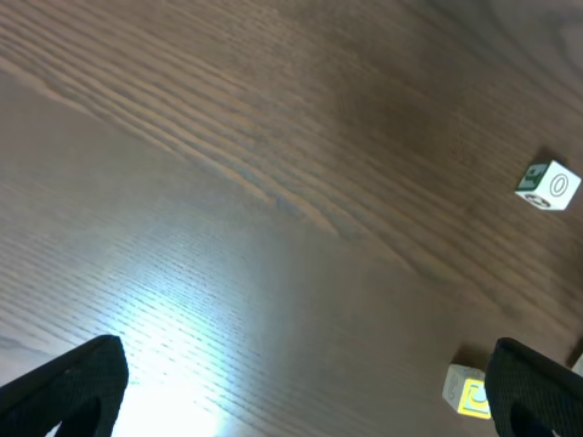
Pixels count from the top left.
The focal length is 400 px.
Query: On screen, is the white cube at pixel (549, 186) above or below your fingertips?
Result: In the frame, the white cube at pixel (549, 186) is above the fingertips.
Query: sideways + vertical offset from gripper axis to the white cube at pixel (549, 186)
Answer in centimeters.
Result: It's 20.0 centimetres to the right and 4.4 centimetres down in the gripper's frame.
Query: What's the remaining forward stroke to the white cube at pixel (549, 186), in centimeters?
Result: Roughly 22.6 centimetres.
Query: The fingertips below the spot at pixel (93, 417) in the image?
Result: No.
